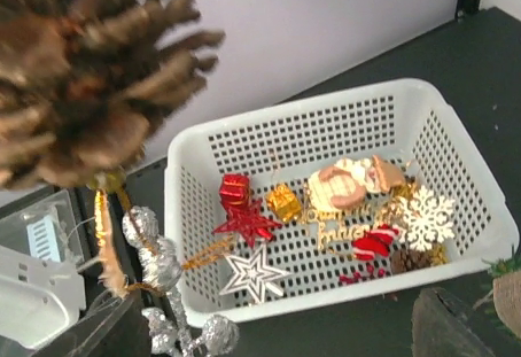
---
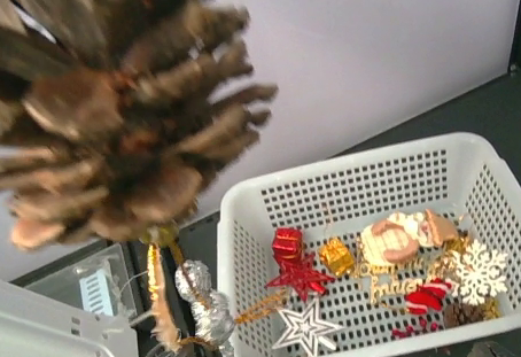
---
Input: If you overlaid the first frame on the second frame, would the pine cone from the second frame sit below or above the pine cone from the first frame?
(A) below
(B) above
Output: (A) below
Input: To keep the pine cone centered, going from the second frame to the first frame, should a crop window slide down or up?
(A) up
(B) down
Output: (A) up
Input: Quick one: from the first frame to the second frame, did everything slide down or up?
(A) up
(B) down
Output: (B) down
